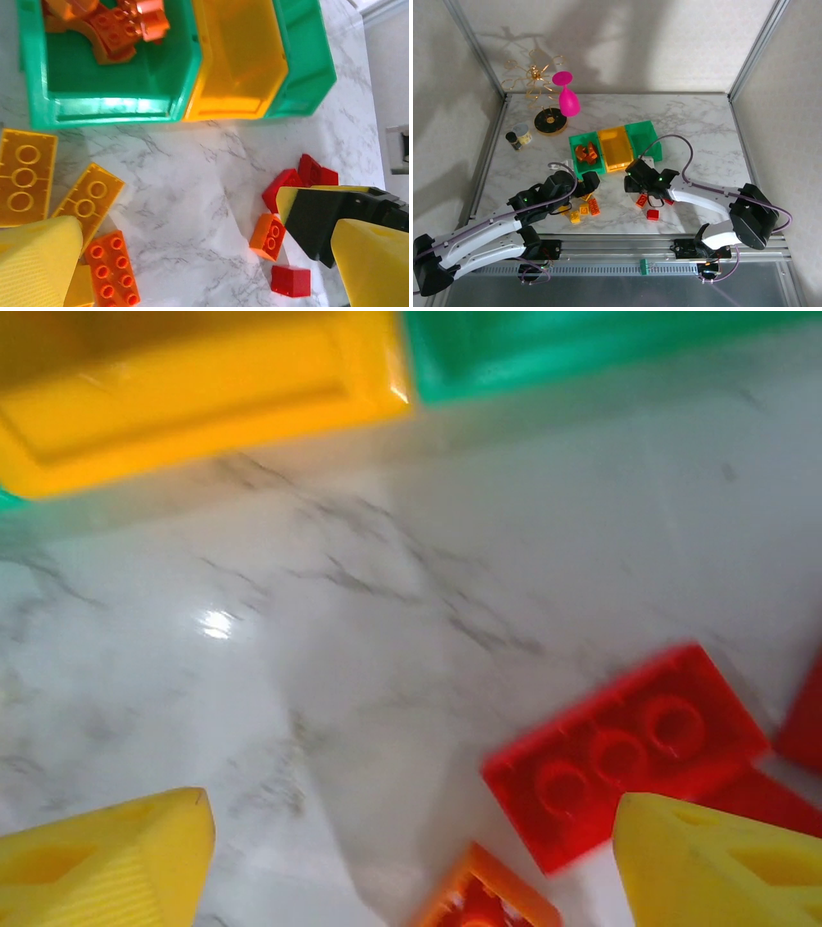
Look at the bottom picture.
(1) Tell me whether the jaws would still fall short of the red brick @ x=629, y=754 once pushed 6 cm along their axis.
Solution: no
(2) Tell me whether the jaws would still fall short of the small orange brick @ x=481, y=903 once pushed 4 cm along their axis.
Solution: no
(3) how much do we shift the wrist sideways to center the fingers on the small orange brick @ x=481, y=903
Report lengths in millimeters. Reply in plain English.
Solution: I need to move sideways to line up with the small orange brick @ x=481, y=903, and the move is 18 mm right.
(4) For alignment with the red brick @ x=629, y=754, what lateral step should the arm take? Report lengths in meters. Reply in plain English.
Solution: Laterally, the red brick @ x=629, y=754 lies away from the gripper tips by 0.054 m right.
